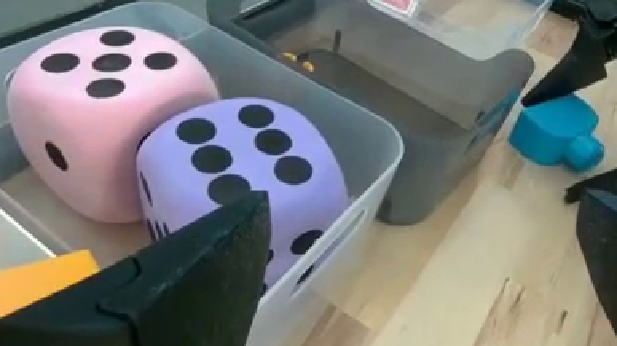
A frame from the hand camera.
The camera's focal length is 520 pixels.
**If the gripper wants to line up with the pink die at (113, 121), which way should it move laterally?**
Left

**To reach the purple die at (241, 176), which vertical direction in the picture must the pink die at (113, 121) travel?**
Down

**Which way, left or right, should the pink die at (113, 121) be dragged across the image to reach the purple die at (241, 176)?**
Right

